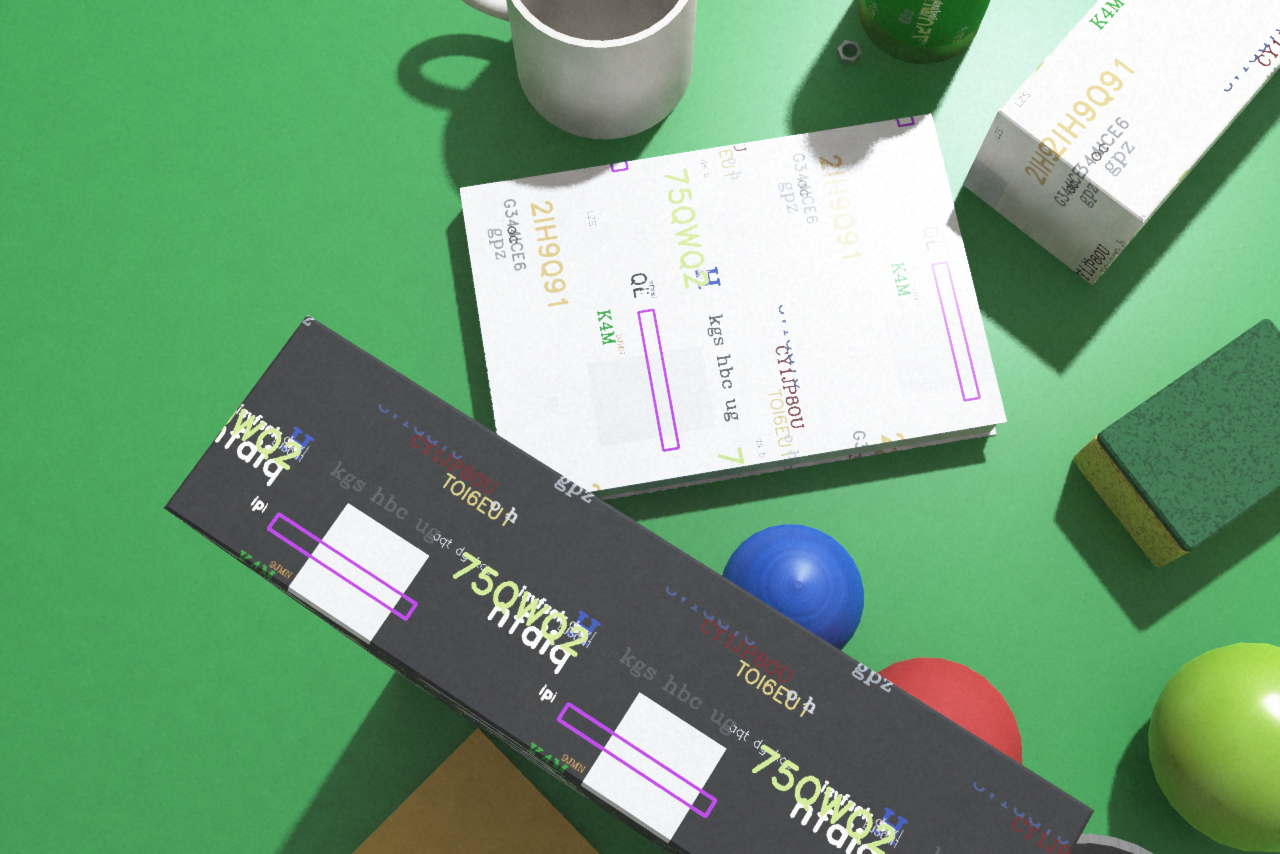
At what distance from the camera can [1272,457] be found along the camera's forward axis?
1.953 ft

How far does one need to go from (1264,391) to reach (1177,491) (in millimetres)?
56

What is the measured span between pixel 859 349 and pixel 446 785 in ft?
0.800

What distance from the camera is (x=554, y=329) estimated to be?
632 mm

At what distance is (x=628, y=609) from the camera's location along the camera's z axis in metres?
0.310

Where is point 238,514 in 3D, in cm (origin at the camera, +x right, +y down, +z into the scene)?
(-8.4, 1.8, 31.6)

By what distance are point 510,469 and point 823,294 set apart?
341 mm

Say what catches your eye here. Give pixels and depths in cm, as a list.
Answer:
- box [588,631]: 30.9 cm
- nut [848,59]: 68.2 cm

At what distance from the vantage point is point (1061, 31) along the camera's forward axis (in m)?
0.691

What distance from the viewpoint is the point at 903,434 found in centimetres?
62.0

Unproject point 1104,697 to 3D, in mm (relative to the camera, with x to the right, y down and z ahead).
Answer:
(188, 109, 611)

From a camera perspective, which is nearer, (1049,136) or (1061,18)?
(1049,136)

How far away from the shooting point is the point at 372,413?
0.321 meters

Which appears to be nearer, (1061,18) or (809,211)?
(809,211)

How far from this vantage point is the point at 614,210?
646 mm

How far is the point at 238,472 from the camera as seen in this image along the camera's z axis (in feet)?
1.043

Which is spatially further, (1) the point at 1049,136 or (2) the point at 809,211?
(2) the point at 809,211

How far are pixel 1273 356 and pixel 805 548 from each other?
0.682 ft
